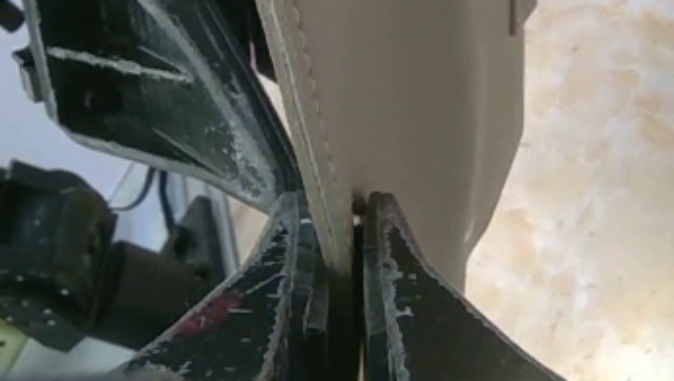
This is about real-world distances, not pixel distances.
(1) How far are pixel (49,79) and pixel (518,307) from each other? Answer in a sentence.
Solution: The segment joining pixel (49,79) and pixel (518,307) has a length of 191 mm.
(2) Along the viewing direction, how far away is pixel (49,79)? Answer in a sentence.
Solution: The depth of pixel (49,79) is 214 mm.
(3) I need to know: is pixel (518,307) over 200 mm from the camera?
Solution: Yes
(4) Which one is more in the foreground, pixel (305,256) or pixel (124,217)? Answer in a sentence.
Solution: Between pixel (305,256) and pixel (124,217), the one that comes first in depth is pixel (305,256).
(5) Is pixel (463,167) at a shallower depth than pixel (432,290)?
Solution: No
